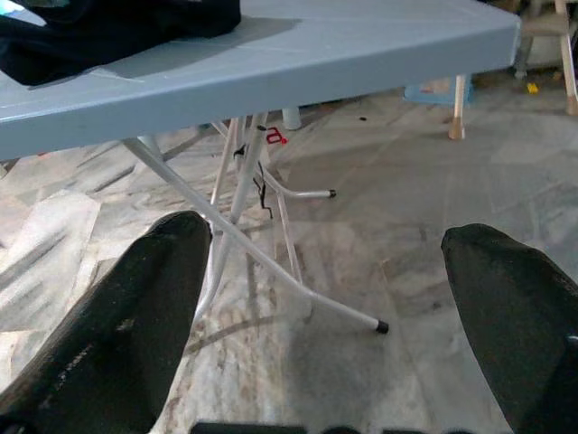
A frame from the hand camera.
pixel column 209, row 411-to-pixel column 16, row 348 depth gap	165 mm
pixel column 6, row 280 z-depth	1186 mm
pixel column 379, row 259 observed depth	1066 mm
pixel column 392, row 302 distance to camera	960 mm
